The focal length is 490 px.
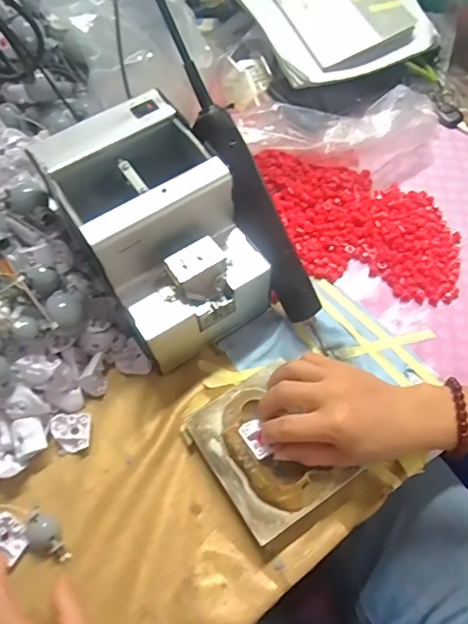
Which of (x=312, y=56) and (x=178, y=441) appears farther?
(x=312, y=56)

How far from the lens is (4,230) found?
1.413 feet

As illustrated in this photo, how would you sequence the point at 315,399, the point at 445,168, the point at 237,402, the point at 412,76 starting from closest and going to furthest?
the point at 315,399 < the point at 237,402 < the point at 445,168 < the point at 412,76

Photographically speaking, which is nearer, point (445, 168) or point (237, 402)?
point (237, 402)

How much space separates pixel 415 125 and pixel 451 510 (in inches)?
16.39

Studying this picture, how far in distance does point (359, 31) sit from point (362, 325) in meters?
0.409

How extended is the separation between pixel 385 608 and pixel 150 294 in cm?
35.8

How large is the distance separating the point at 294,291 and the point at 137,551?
0.254 metres

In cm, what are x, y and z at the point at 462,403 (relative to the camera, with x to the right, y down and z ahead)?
(17.0, 6.8, 36.2)

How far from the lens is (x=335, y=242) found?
518mm

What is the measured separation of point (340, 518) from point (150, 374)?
0.207 meters

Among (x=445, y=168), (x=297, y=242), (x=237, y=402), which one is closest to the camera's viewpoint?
(x=237, y=402)

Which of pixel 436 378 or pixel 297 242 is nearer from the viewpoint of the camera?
pixel 436 378

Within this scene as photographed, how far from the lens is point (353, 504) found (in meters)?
0.401

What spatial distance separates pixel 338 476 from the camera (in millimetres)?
381

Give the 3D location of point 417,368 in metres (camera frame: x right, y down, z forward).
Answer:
(0.171, 0.052, 0.453)

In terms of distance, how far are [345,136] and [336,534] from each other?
1.290 feet

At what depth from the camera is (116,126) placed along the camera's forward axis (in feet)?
1.375

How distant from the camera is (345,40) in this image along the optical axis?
24.56 inches

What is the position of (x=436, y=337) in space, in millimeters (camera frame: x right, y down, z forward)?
(194, 24, 468)

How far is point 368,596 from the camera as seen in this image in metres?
0.459

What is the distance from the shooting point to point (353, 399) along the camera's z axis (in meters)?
0.362

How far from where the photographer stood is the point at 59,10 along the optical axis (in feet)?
1.424
